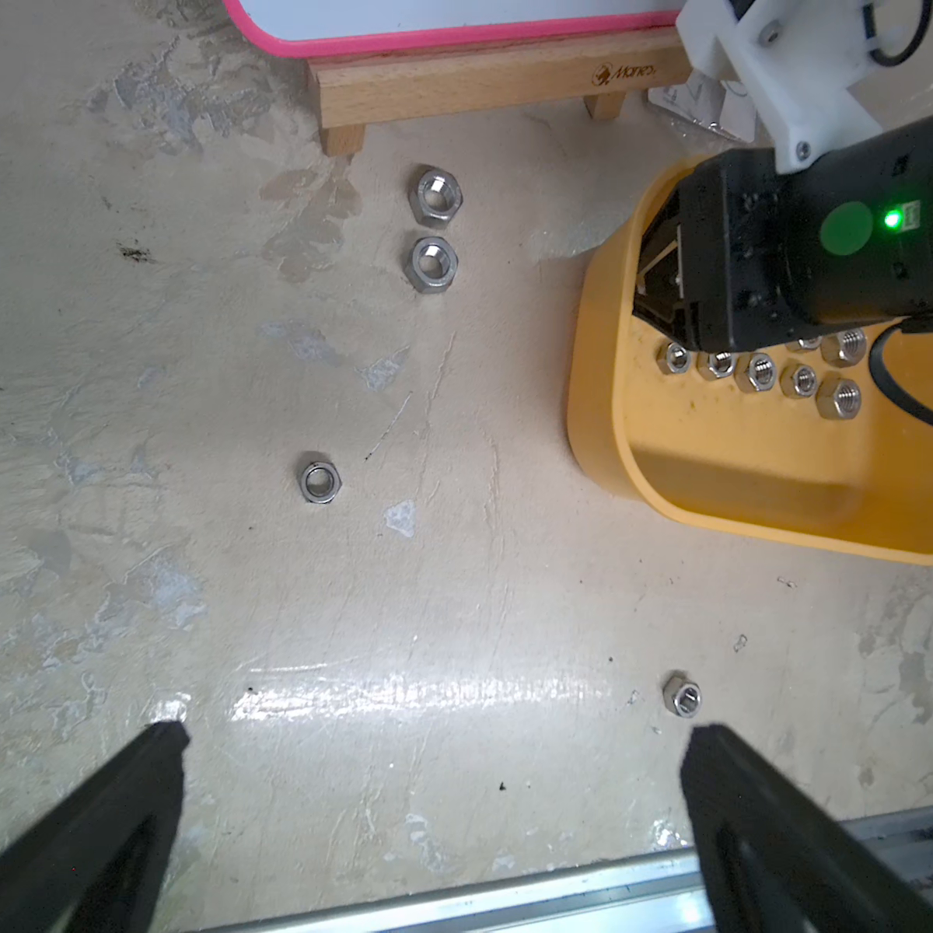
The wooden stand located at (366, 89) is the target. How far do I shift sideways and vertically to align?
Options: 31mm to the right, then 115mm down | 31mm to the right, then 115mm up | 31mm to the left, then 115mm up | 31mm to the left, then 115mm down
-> 31mm to the left, then 115mm up
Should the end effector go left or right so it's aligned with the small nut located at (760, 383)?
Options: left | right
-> right
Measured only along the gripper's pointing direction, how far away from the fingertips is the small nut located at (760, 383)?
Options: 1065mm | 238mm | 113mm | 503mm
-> 238mm
